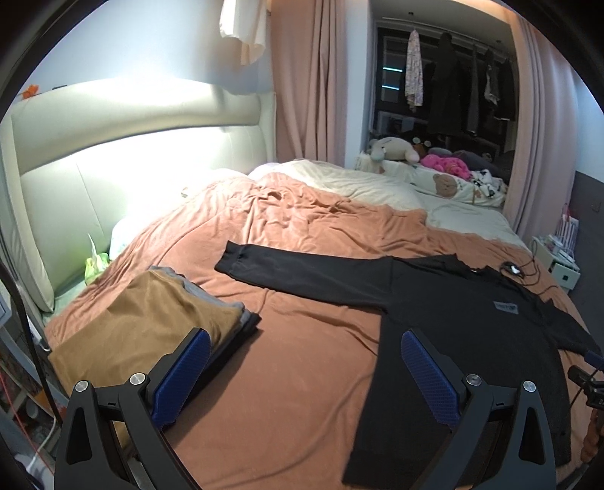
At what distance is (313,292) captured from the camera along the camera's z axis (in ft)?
1.711

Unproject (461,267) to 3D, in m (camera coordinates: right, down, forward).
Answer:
(0.494, 0.025, 0.602)

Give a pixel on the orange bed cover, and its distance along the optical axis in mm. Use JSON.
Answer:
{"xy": [302, 339], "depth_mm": 409}

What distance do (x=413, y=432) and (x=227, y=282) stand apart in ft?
1.637

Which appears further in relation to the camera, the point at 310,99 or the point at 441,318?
the point at 310,99

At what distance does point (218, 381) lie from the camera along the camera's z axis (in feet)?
1.030

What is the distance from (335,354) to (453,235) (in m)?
0.793

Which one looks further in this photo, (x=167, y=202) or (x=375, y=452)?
(x=167, y=202)

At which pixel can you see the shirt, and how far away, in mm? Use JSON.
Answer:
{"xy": [471, 332], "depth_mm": 408}

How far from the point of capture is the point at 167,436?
21.1 cm

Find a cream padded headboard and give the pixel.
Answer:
[113,158]

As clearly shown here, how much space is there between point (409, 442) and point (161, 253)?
2.141ft

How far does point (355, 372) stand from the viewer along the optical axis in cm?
34.8

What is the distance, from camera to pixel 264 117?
1.398 metres

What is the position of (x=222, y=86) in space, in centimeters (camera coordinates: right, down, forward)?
(-45.0, -97.0, 97.1)

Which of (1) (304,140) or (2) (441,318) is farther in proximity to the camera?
(1) (304,140)

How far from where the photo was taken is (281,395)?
30.5 centimetres

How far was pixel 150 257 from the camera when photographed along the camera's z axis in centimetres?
50.7

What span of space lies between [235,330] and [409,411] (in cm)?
30.7

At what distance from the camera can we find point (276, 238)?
720mm
